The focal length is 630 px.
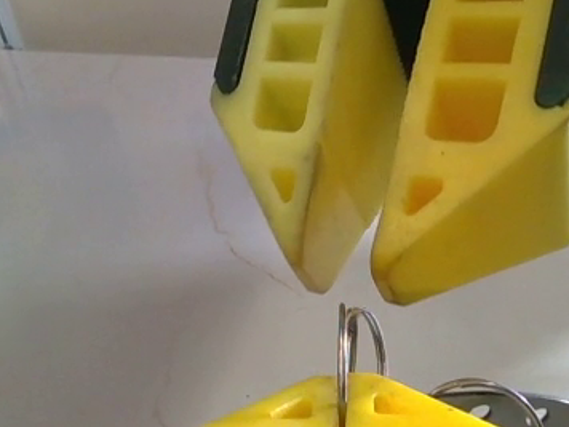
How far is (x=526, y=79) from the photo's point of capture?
0.290 ft

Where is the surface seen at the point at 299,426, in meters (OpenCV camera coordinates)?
(0.002, 0.026, 0.077)

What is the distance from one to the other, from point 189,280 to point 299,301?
7.2 centimetres

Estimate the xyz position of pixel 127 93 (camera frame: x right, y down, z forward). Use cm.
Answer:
(-15.1, -11.6, 61.3)

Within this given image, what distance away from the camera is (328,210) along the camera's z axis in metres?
0.11

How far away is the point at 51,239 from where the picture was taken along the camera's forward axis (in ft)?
1.45

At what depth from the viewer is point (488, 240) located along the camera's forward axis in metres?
0.10

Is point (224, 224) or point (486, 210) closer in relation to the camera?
point (486, 210)

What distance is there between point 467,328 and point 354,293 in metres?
0.07

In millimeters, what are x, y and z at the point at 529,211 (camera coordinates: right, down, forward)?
(38, 0, 95)

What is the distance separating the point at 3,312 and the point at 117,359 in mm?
87

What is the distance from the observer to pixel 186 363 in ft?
1.12

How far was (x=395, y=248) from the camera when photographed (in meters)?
0.09

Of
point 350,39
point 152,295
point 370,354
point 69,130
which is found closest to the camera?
point 350,39

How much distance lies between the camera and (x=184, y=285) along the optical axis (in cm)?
39.1

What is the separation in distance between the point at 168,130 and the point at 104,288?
0.628 ft

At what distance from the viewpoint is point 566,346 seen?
320mm

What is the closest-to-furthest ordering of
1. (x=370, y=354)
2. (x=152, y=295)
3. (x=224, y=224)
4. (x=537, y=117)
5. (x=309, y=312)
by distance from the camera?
1. (x=537, y=117)
2. (x=370, y=354)
3. (x=309, y=312)
4. (x=152, y=295)
5. (x=224, y=224)

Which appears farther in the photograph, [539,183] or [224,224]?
[224,224]

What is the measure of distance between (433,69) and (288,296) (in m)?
0.29

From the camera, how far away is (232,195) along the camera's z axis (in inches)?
18.08

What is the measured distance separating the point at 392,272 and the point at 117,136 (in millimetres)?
484

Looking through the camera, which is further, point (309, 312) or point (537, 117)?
point (309, 312)
